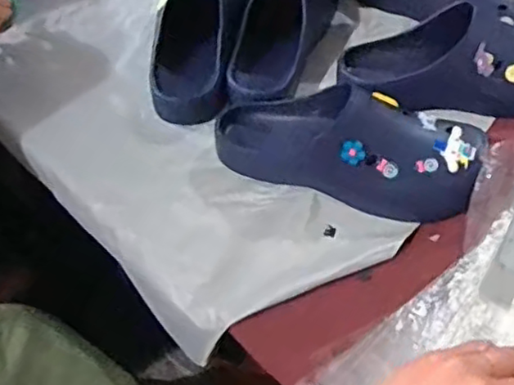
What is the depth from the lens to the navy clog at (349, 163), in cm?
67.9
